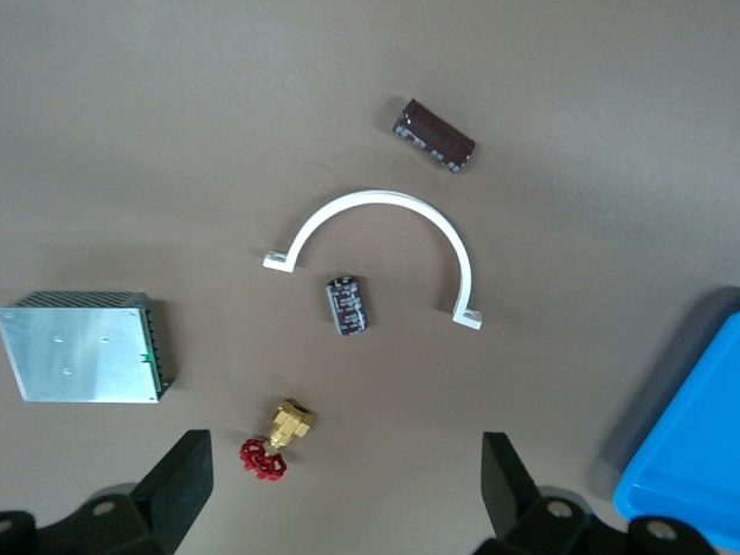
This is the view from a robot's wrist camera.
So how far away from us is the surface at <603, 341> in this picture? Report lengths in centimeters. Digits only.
43.5

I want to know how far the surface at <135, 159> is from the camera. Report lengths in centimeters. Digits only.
39.1

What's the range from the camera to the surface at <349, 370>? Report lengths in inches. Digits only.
17.9

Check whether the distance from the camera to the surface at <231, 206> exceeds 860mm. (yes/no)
No

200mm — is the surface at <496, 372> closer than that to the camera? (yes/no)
No

